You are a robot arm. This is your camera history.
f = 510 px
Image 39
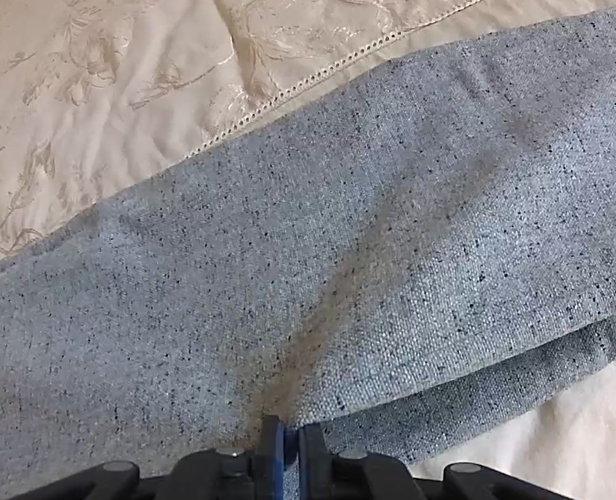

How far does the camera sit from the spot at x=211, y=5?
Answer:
About 14.9 inches from the camera.
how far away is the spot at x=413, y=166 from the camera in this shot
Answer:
9.0 inches from the camera.
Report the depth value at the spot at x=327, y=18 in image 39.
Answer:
I'd estimate 12.9 inches.
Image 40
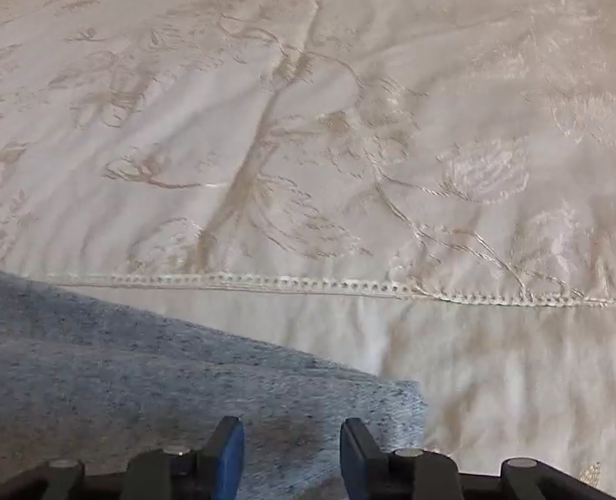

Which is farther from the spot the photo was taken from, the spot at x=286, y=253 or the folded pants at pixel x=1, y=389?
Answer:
The spot at x=286, y=253, I'd say.
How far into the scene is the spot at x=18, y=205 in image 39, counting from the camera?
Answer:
About 14.4 inches.
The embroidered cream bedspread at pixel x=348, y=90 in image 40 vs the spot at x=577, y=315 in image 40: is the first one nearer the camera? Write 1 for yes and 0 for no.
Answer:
0
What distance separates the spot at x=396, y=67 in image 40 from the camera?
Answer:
Maybe 14.0 inches.
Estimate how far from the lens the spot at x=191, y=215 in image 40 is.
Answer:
About 10.8 inches from the camera.
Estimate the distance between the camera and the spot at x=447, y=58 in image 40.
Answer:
It's about 14.2 inches away.
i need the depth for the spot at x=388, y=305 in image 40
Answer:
The spot at x=388, y=305 in image 40 sits about 8.9 inches away.
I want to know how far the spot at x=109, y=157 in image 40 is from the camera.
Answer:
Close to 12.6 inches.
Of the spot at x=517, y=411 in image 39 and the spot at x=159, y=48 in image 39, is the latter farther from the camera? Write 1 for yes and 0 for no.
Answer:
1
